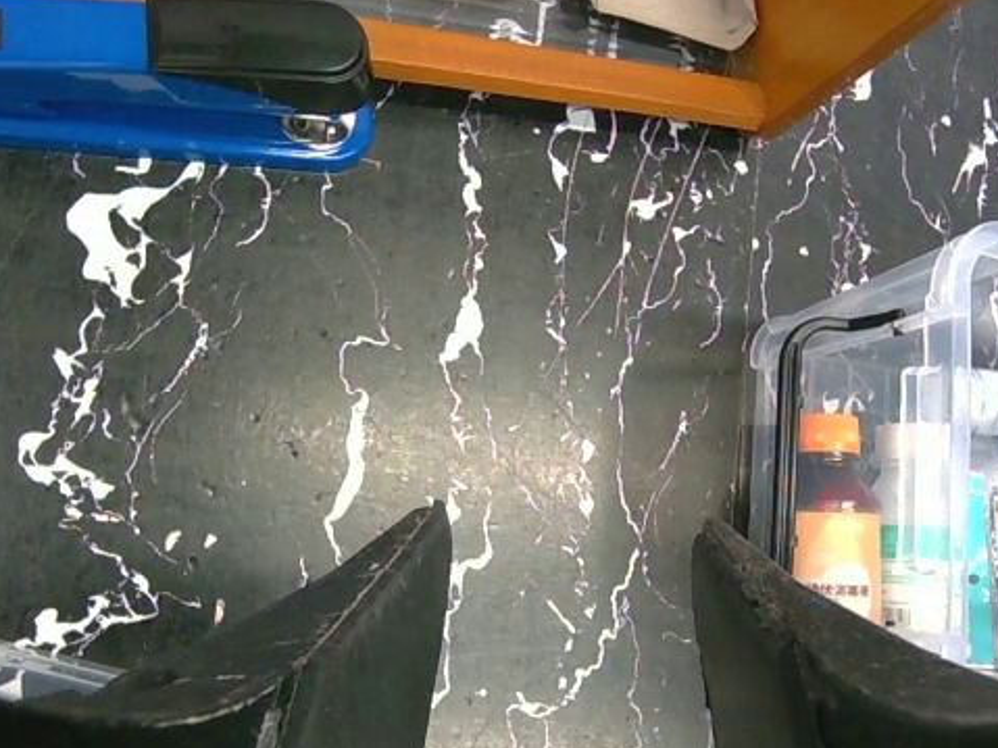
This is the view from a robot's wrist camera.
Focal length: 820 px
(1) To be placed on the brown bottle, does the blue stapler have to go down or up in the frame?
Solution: Down
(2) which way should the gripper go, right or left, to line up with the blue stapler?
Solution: Left
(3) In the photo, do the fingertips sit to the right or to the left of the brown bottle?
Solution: Left
